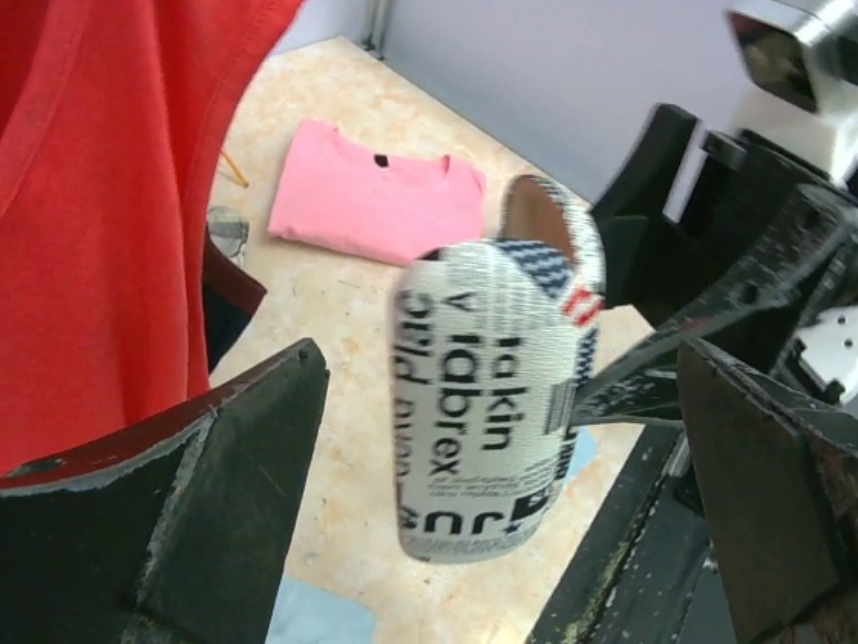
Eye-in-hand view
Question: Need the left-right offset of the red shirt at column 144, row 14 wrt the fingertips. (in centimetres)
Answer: left 10.3 cm

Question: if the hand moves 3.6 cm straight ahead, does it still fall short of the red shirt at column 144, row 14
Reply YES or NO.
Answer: YES

